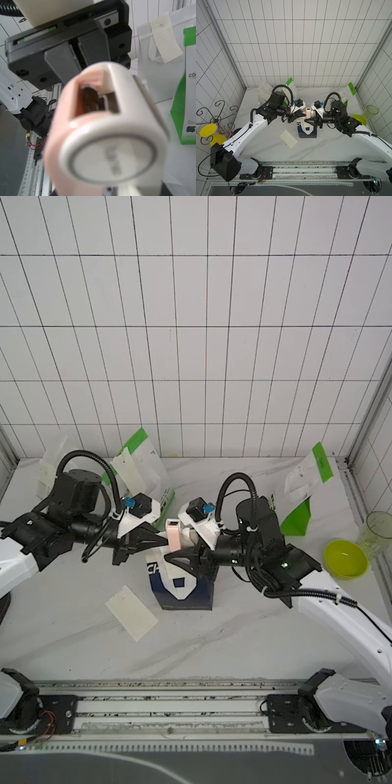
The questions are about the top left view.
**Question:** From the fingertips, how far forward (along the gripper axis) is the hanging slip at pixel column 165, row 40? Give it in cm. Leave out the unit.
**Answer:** 35.8

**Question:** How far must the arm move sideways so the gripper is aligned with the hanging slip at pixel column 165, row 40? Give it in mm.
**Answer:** right: 173

